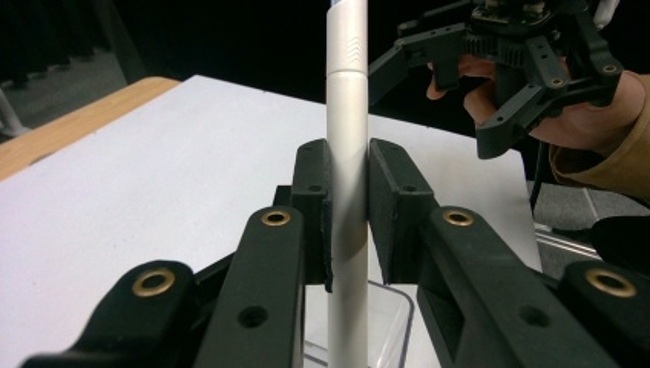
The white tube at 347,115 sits 3.7 inches from the camera.
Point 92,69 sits 82.0 inches from the camera.
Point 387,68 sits 9.4 inches from the camera.
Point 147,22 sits 42.5 inches from the camera.
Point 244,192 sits 13.3 inches from the camera.
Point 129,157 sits 14.6 inches from the camera.
